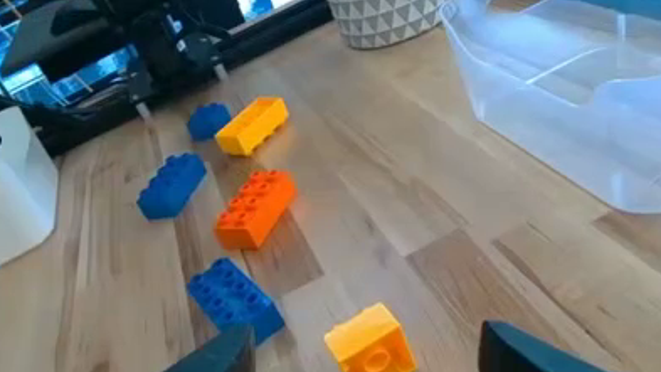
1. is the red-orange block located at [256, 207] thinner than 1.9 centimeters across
Nope
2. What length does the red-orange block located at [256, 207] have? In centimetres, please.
6.8 centimeters
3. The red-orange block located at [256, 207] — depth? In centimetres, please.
38.0 centimeters
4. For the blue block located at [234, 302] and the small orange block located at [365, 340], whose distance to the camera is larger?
The blue block
